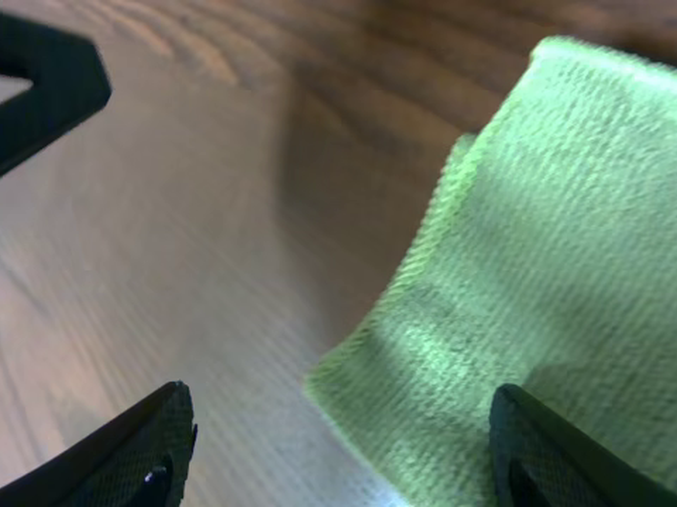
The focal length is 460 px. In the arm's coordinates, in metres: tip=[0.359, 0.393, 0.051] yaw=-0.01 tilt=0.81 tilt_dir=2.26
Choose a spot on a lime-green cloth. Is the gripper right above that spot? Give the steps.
Lime-green cloth: pixel (590, 288)
Going straight down, the gripper lands at: (395, 402)
Gap right in the image ≈ 0.045 m
Gap up in the image ≈ 0.028 m
Image right, in the arm's axes = (cos(yaw), sin(yaw)) = (cos(-0.01), sin(-0.01)) = (1.000, -0.010)
Image up, in the arm's axes = (-sin(yaw), cos(yaw)) = (0.010, 1.000)
Move = gap right * image right + gap up * image up = 0.045 * (1.000, -0.010) + 0.028 * (0.010, 1.000) = (0.045, 0.028) m
Goal = tip + move = (0.359, 0.393) + (0.045, 0.028) = (0.404, 0.421) m
Distance to move = sqrt(0.045^2 + 0.028^2) = 0.053 m
Lined up (within 0.02 m)? 0.053 >= 0.02, so no
